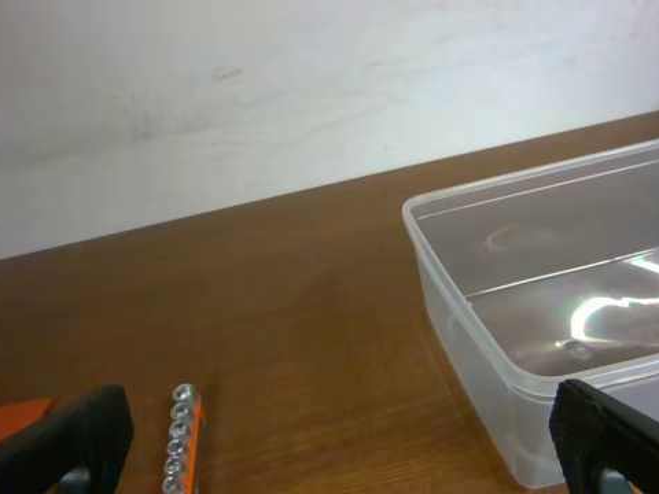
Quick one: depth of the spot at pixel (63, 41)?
50.9 cm.
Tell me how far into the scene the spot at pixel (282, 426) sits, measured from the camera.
30.0 cm.
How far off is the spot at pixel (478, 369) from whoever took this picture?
23.4 cm.
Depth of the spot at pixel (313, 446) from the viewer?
28.2 cm.
